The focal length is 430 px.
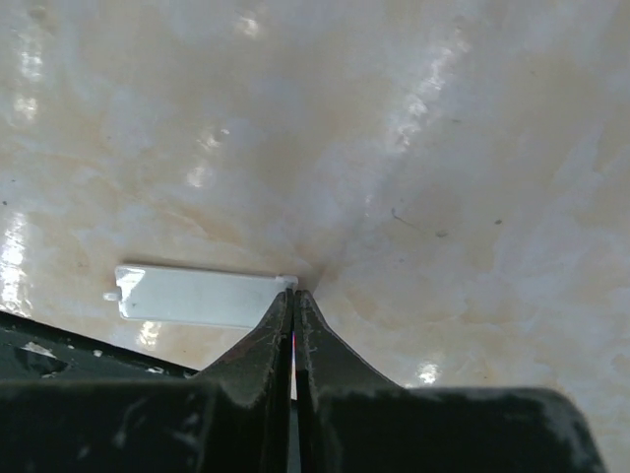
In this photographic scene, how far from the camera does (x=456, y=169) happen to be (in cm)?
12.9

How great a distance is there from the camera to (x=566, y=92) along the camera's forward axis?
11.9cm

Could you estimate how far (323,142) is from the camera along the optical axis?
124 mm

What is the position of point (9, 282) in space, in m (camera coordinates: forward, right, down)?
(0.146, -0.108, 0.016)

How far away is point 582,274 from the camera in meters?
0.150

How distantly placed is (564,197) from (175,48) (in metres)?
0.123

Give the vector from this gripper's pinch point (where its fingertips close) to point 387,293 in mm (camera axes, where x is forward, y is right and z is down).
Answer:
(3, 33, -1)

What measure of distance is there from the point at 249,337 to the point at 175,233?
0.054 m

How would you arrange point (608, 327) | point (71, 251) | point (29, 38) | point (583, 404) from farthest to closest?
point (583, 404) → point (608, 327) → point (71, 251) → point (29, 38)

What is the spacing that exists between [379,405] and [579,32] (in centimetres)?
12.0

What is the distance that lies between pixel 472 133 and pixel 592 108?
0.110 ft

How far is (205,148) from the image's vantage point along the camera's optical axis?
0.124 m

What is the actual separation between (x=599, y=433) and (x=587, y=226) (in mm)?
114

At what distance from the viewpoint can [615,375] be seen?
0.575 ft

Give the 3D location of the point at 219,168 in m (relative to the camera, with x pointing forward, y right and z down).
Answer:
(0.127, -0.029, -0.020)

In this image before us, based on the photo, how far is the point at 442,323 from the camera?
0.159 m

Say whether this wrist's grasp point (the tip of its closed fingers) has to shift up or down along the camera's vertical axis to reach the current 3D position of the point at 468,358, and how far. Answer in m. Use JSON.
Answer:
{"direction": "down", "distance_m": 0.026}

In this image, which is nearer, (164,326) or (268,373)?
(268,373)

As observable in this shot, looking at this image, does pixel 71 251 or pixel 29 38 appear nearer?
pixel 29 38

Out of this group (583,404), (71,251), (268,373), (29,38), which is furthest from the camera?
(583,404)

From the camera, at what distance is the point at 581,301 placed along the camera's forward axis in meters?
0.155

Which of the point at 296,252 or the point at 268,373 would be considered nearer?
the point at 268,373

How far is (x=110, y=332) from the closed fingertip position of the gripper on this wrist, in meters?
0.072

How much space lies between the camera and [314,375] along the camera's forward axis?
77 millimetres

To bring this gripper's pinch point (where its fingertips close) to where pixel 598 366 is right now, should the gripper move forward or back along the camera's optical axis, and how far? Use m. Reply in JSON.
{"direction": "forward", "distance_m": 0.023}

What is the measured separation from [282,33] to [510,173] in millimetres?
78

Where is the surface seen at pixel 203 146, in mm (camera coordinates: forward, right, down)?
(124, -33, -26)
